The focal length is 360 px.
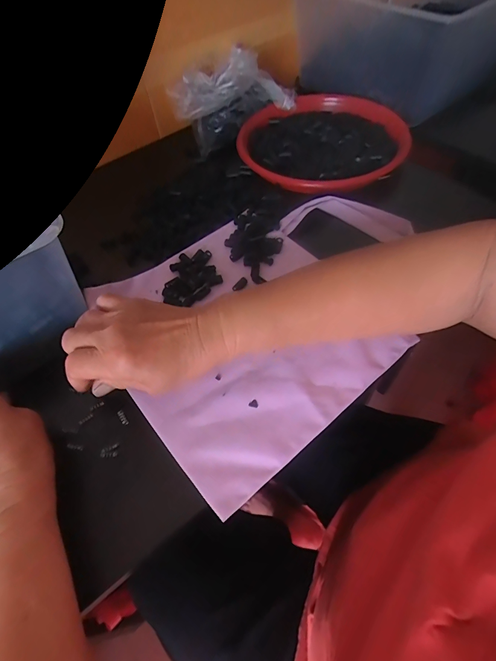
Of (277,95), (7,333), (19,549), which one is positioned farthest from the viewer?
(277,95)

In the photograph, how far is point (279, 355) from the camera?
33.8 cm

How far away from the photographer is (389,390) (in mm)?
1116

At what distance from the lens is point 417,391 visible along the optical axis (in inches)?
43.24

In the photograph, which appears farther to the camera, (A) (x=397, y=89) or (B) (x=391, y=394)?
(B) (x=391, y=394)

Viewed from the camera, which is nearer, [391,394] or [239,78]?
[239,78]

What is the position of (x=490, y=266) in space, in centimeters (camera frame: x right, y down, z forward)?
(17.4, -4.6, 25.7)

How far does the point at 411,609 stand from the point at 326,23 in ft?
2.263

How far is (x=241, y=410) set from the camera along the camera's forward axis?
31.7cm

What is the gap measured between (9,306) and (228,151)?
38.8cm

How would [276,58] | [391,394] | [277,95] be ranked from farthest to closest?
[391,394] → [276,58] → [277,95]

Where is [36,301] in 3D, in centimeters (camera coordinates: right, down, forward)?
(-18.5, -2.5, 31.2)

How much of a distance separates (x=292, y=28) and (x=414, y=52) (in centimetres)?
21.6

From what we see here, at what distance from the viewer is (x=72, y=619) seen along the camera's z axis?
0.225 meters

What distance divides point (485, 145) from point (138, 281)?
0.755 meters

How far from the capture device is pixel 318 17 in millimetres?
526

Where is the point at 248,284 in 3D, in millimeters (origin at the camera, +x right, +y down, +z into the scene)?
(1, -51, 398)

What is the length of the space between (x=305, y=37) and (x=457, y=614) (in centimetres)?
72.6

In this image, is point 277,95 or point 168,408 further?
point 277,95

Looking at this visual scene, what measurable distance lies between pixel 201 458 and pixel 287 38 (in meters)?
0.678

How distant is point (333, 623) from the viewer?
266mm

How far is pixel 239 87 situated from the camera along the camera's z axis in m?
0.501

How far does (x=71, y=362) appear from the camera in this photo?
280 mm
